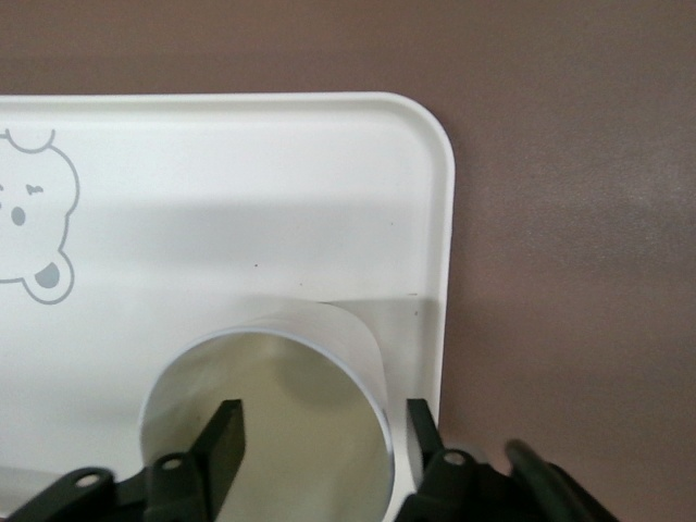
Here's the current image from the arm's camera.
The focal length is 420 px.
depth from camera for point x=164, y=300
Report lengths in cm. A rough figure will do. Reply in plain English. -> In camera coordinates, point x=164, y=300 has a depth of 21 centimeters.
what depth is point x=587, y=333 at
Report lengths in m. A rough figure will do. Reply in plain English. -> Point x=587, y=333 sits 0.18 meters from the camera.
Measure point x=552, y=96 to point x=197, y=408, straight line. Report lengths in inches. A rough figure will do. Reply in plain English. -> Measured point to point, point x=552, y=96 and point x=197, y=408 are 7 inches apart.
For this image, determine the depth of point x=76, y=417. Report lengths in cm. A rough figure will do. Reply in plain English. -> Looking through the camera, point x=76, y=417 is about 23 centimeters away.
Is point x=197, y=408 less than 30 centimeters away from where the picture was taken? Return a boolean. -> True
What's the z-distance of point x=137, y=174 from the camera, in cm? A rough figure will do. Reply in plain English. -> Looking through the camera, point x=137, y=174 is about 21 centimeters away.
